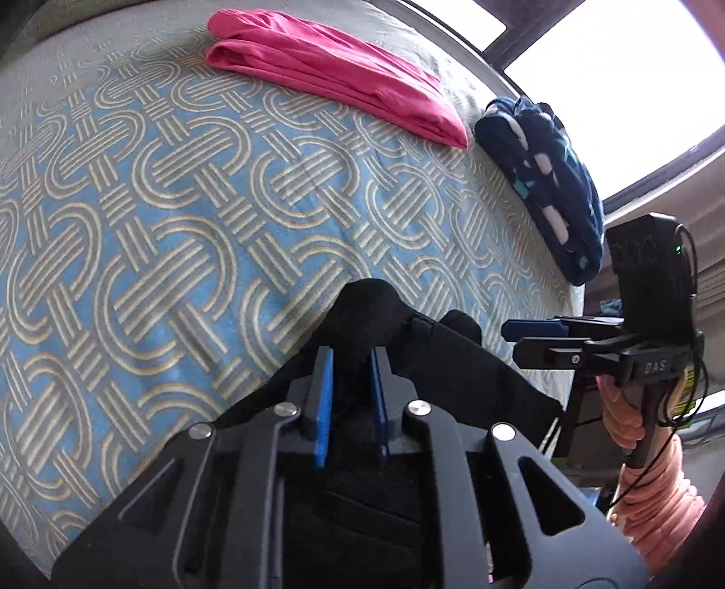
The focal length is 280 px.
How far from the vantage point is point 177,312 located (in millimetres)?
107

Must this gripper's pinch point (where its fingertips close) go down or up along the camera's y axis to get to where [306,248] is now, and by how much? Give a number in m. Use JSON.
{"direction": "up", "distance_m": 0.056}

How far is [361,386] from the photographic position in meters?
0.126

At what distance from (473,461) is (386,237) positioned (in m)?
0.136

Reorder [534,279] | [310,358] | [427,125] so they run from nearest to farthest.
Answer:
[310,358] < [427,125] < [534,279]

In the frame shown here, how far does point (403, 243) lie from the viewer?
7.00 inches

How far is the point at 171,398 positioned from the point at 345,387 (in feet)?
0.268

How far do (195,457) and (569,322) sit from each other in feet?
0.828

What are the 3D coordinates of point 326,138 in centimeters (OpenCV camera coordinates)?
(-1.8, -10.5, 17.4)

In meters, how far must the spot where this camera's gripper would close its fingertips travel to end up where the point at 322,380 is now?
0.040

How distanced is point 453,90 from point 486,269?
1.061 ft

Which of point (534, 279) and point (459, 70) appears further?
point (459, 70)

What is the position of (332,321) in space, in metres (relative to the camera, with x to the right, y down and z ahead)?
(-0.009, 0.015, 0.133)

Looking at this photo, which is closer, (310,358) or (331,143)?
(310,358)

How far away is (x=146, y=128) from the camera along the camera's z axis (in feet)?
0.392

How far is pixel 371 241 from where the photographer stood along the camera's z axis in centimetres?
16.4

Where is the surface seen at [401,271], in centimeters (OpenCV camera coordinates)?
(3.1, -1.1, 17.1)

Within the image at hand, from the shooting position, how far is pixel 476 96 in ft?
1.248

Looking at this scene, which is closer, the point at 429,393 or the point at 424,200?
the point at 429,393

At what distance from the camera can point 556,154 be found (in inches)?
9.84

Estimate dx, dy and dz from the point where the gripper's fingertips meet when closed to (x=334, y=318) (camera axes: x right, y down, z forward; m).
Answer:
(-0.008, -0.020, 0.003)

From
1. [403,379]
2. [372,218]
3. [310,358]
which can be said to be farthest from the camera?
[372,218]

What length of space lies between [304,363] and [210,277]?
6.0 centimetres

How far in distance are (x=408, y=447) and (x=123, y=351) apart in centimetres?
12.1

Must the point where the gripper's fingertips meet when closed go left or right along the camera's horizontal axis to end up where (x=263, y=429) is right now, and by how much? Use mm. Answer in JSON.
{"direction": "left", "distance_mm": 24}

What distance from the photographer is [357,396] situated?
0.126 metres

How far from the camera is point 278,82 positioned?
0.170 meters
